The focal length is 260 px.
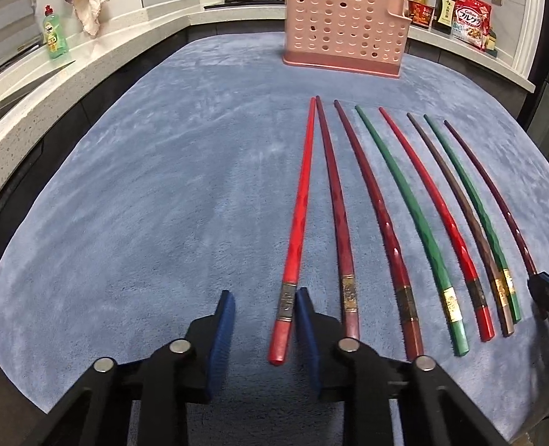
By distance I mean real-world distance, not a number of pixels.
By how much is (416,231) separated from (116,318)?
186 millimetres

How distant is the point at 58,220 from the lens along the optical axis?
15.1 centimetres

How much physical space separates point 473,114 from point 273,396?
1.430 feet

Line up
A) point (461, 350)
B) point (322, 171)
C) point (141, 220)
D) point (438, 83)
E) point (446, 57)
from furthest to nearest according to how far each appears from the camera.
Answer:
1. point (446, 57)
2. point (438, 83)
3. point (322, 171)
4. point (141, 220)
5. point (461, 350)

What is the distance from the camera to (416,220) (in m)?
0.155

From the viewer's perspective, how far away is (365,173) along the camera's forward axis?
17.9cm

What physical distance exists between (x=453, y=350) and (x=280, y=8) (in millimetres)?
804

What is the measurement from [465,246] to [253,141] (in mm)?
179

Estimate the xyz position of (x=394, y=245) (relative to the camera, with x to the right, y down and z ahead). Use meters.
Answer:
(0.071, 0.013, 0.142)

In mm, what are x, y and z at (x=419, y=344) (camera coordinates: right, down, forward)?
(73, 60, 106)

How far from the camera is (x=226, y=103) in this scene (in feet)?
0.798

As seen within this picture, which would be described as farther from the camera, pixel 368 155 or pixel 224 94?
pixel 224 94

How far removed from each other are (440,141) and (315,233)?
7.53 inches

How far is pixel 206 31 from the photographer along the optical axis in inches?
23.82

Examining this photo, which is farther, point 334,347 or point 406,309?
point 406,309

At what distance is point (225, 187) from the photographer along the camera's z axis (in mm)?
169

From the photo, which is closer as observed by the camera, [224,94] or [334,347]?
[334,347]

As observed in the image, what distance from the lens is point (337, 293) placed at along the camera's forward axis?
12.7 centimetres

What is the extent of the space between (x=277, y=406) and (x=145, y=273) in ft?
0.319

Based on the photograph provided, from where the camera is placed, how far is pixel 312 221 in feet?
0.504

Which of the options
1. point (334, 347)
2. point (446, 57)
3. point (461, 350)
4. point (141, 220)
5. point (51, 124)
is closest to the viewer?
point (334, 347)

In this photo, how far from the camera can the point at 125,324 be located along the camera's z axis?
11.2 centimetres

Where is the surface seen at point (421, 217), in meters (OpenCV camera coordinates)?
(0.099, -0.004, 0.156)
